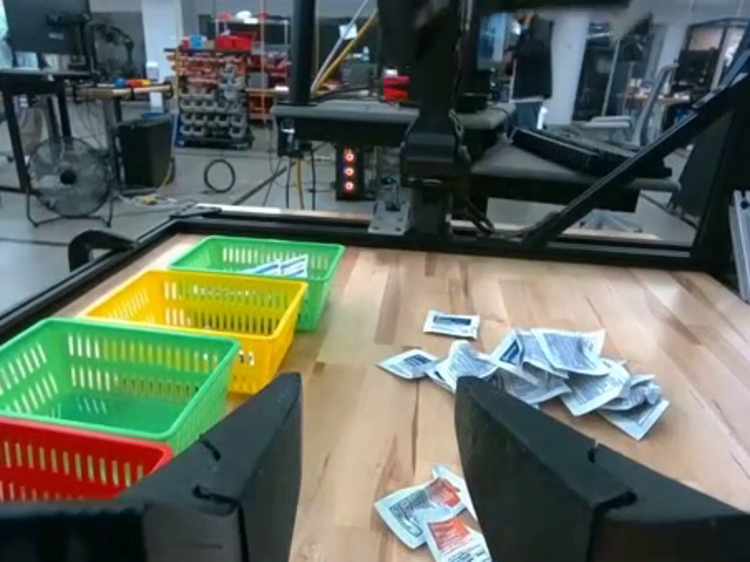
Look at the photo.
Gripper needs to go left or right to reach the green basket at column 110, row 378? left
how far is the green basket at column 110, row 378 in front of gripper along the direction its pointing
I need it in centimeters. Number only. 25.5
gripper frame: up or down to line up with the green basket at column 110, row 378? down
